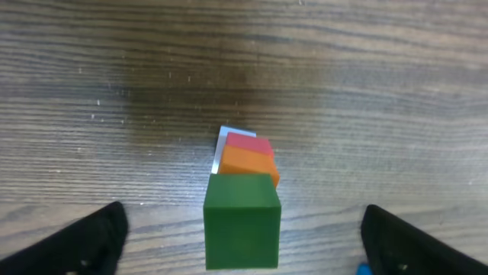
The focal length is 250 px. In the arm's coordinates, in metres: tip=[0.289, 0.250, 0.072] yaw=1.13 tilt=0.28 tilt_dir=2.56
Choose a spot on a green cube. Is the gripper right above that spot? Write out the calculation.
Green cube: pixel (242, 221)
Spot straight below the gripper: (243, 216)
Gap right in the picture ~ -0.001 m
Gap up in the picture ~ 0.004 m
Picture right, in the arm's axes = (cos(yaw), sin(yaw)) = (cos(1.13), sin(1.13)) = (0.427, 0.904)
Picture up, in the arm's axes = (-sin(yaw), cos(yaw)) = (-0.904, 0.427)
Move = gap right * picture right + gap up * picture up = -0.001 * (0.427, 0.904) + 0.004 * (-0.904, 0.427) = (-0.004, 0.001) m
Target = tip + move = (0.289, 0.250) + (-0.004, 0.001) = (0.285, 0.251) m
Length of the move = sqrt((-0.004)**2 + 0.001**2) = 0.004 m
Lined up (within 0.02 m)? 0.004 < 0.02, so yes
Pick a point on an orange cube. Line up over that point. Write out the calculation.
Orange cube: pixel (245, 162)
Spot straight below the gripper: (243, 216)
Gap right in the picture ~ 0.002 m
Gap up in the picture ~ 0.015 m
Picture right, in the arm's axes = (cos(yaw), sin(yaw)) = (cos(1.13), sin(1.13)) = (0.427, 0.904)
Picture up, in the arm's axes = (-sin(yaw), cos(yaw)) = (-0.904, 0.427)
Move = gap right * picture right + gap up * picture up = 0.002 * (0.427, 0.904) + 0.015 * (-0.904, 0.427) = (-0.013, 0.008) m
Target = tip + move = (0.289, 0.250) + (-0.013, 0.008) = (0.276, 0.258) m
Length of the move = sqrt((-0.013)**2 + 0.008**2) = 0.015 m
Already lined up (within 0.02 m)? 0.015 < 0.02, so yes
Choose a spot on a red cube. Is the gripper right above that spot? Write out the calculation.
Red cube: pixel (248, 140)
Spot straight below the gripper: (243, 216)
Gap right in the picture ~ 0.004 m
Gap up in the picture ~ 0.019 m
Picture right, in the arm's axes = (cos(yaw), sin(yaw)) = (cos(1.13), sin(1.13)) = (0.427, 0.904)
Picture up, in the arm's axes = (-sin(yaw), cos(yaw)) = (-0.904, 0.427)
Move = gap right * picture right + gap up * picture up = 0.004 * (0.427, 0.904) + 0.019 * (-0.904, 0.427) = (-0.015, 0.012) m
Target = tip + move = (0.289, 0.250) + (-0.015, 0.012) = (0.274, 0.262) m
Length of the move = sqrt((-0.015)**2 + 0.012**2) = 0.019 m
Lined up (within 0.02 m)? 0.019 < 0.02, so yes
